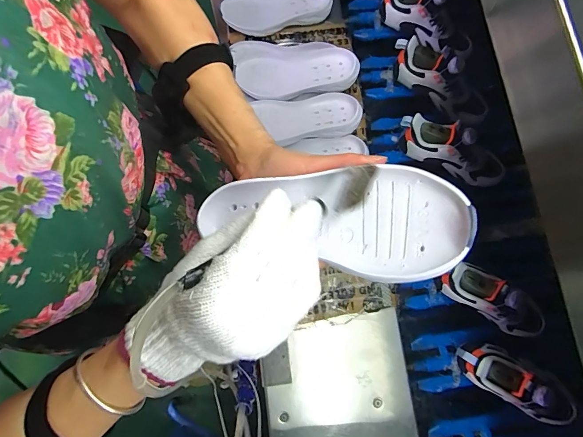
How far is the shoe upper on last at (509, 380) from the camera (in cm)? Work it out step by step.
Endpoints: (456, 352), (577, 414)
Actual size: about 22.3 cm
Size in pixels = sqrt((577 - 456)^2 + (414 - 352)^2) = 136 px
Focal length: about 340 px
Distance = focal length * actual size / size in pixels = 340 * 22.3 / 136 = 55.8 cm
